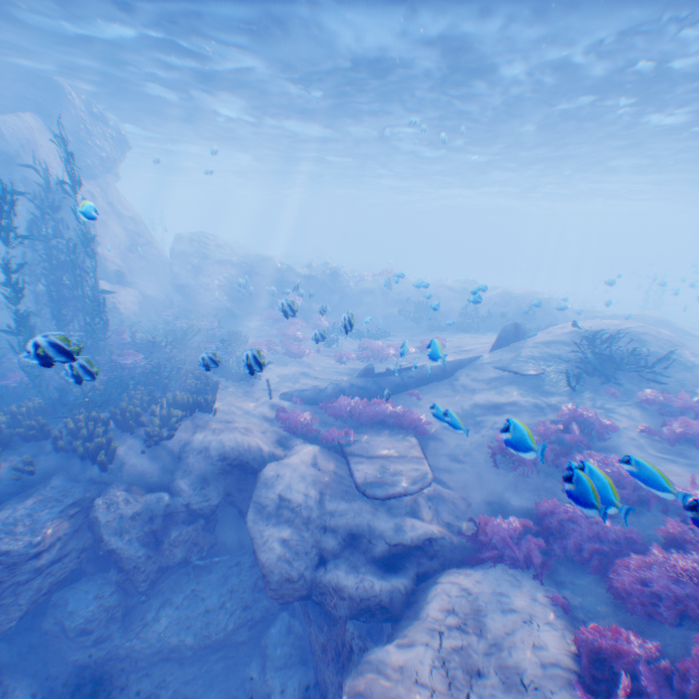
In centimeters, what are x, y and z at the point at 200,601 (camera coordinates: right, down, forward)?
(-371, 626, 869)

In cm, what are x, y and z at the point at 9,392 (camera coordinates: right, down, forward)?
(-1001, 127, 1028)

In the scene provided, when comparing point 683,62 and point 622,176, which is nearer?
point 683,62

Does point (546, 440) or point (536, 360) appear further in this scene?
point (536, 360)

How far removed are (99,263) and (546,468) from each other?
21152 millimetres

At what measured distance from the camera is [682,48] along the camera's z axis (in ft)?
39.5

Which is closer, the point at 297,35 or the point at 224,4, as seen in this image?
the point at 224,4

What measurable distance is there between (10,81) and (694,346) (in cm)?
3682

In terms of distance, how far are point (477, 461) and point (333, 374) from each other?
308 inches

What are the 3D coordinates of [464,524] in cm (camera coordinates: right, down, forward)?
(280, 427, 851)

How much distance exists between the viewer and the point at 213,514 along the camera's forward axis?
30.7ft

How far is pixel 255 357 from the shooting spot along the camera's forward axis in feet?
21.6

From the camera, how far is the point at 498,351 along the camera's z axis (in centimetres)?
1450

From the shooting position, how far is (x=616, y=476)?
7.95m

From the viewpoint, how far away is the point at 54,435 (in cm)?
810

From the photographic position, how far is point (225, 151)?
3216 centimetres

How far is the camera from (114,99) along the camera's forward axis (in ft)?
66.8

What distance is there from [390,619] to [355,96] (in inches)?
840

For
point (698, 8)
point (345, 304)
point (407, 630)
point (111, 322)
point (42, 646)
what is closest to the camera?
point (407, 630)

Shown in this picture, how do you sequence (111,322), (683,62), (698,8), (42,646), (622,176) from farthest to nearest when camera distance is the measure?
(622,176) → (111,322) → (683,62) → (698,8) → (42,646)

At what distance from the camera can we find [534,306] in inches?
593

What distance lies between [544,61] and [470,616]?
18.2 metres

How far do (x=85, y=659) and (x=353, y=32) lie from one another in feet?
64.0
